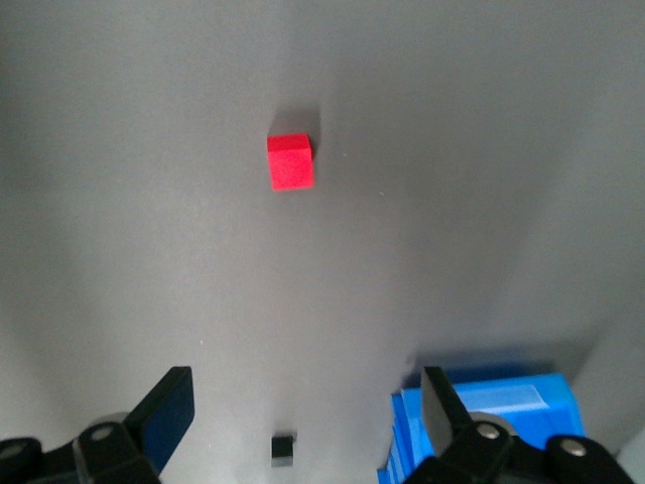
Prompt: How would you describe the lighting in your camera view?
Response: Dim and uneven, with soft shadows

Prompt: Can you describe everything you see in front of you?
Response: I'm looking down at a plain grey surface with a red block near the top and a small black block near the bottom. A blue plastic object with ridged sides is at the lower right, partly hidden by one of my gripper fingers. My two dark gripper fingers reach in from the bottom corners.

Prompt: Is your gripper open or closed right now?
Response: Open, with fingers apart

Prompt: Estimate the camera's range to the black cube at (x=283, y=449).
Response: 65.4 cm

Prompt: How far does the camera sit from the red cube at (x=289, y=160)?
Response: 31.8 cm

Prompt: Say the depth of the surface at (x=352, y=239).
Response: 42.6 cm

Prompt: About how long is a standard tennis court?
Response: About 24 metres (78 feet)

